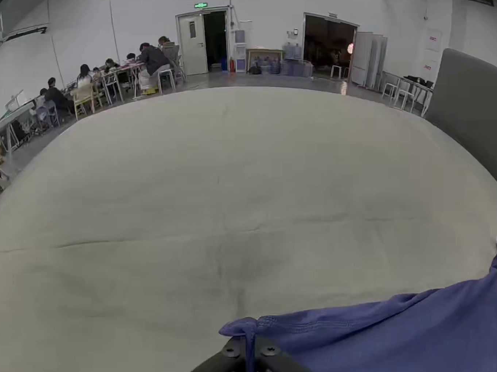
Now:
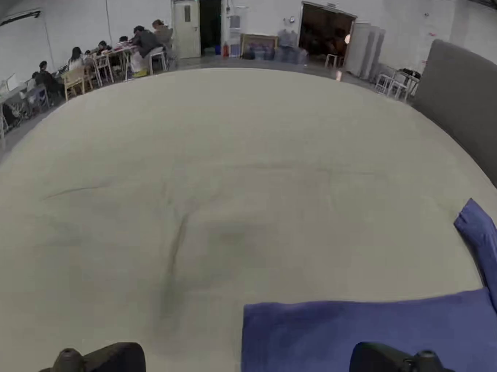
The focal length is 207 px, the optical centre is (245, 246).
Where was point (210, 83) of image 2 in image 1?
[222, 104]
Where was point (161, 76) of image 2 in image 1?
[171, 95]
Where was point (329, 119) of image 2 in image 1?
[350, 144]
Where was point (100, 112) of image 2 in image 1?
[109, 137]
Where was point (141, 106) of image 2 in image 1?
[154, 131]
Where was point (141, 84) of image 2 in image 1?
[151, 105]
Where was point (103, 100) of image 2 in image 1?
[113, 122]
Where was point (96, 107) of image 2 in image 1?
[104, 129]
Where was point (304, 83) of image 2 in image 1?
[317, 101]
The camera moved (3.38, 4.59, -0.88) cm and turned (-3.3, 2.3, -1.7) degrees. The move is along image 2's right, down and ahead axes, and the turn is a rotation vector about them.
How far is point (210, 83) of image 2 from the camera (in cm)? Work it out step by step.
Match in image 1: (222, 104)
Lens distortion: too large to triangulate
Depth by eye ≈ 52.1 cm
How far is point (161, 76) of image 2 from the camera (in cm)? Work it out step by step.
Match in image 1: (171, 95)
Lens distortion: too large to triangulate
Depth by eye ≈ 64.4 cm
